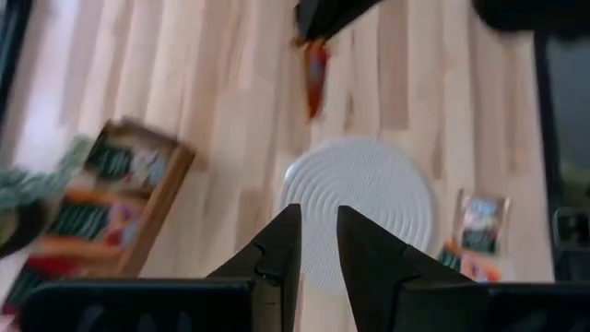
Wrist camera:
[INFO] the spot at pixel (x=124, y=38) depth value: 0.41 m
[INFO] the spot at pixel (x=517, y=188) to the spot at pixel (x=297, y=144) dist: 0.30 m
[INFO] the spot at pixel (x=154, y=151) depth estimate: 0.34 m
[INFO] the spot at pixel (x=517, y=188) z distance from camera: 0.39 m
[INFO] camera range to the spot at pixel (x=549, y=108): 0.41 m
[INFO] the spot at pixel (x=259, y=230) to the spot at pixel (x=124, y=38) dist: 0.33 m
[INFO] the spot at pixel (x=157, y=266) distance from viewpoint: 0.36 m
